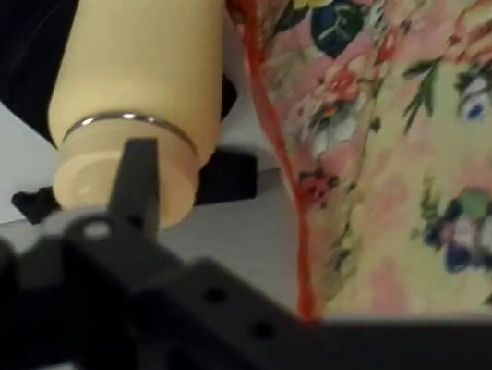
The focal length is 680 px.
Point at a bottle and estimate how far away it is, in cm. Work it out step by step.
Position in the image: (143, 56)
Edge pixels: (70, 33), (222, 61)
Apparent size = √((222 - 70)² + (61 - 33)²) = 155 px
True size ≈ 8.5 cm
Depth = focal length · true size / apparent size = 680 · 8.5 / 155 = 37.3 cm
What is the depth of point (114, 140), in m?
0.311
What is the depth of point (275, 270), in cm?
63.0
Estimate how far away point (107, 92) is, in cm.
32.9
